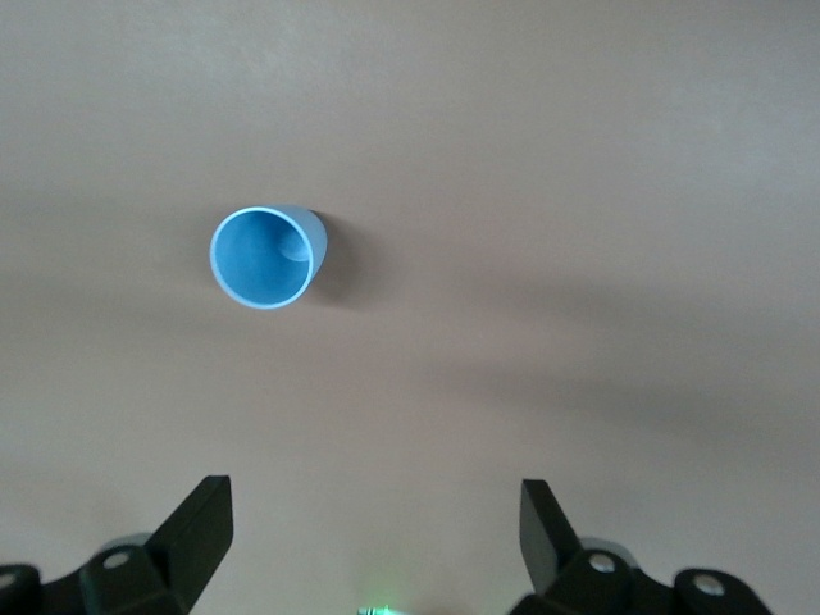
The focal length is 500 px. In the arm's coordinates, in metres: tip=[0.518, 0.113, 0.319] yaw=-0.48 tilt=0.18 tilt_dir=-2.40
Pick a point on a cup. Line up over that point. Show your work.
Cup: at (267, 256)
Where the gripper would land: (418, 276)
Error right in the picture ≈ -0.140 m
Error up in the picture ≈ 0.023 m
Picture right, in the arm's axes = (cos(yaw), sin(yaw)) = (cos(-0.48), sin(-0.48)) = (0.887, -0.462)
Picture up, in the arm's axes = (-sin(yaw), cos(yaw)) = (0.462, 0.887)
Move = error right × picture right + error up × picture up = -0.140 × (0.887, -0.462) + 0.023 × (0.462, 0.887) = (-0.114, 0.085) m
Target = tip + move = (0.518, 0.113) + (-0.114, 0.085) = (0.404, 0.198) m
Length of the move = √((-0.114)² + 0.085²) = 0.142 m
Lined up to begin with (within 0.02 m)? 0.142 ≥ 0.02, so no
